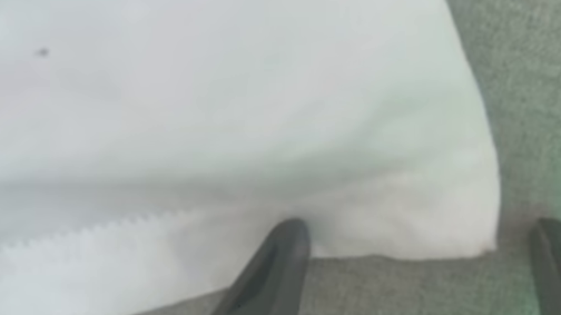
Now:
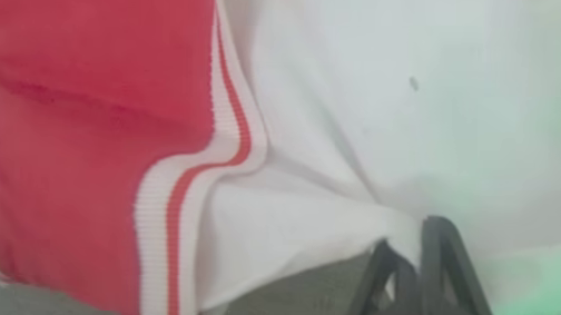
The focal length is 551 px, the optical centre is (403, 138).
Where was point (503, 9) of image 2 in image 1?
out of view
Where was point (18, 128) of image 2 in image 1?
out of view
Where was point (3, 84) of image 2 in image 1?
out of view
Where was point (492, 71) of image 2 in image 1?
out of view
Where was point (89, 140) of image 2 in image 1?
out of view
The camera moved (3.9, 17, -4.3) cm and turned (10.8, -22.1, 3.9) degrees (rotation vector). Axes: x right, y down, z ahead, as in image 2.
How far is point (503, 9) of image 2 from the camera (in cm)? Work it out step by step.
In image 1: out of view, so can't triangulate
Estimated depth ≈ 12.0 cm
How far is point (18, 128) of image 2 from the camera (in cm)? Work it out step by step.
In image 1: out of view, so can't triangulate
Estimated depth ≈ 15.9 cm
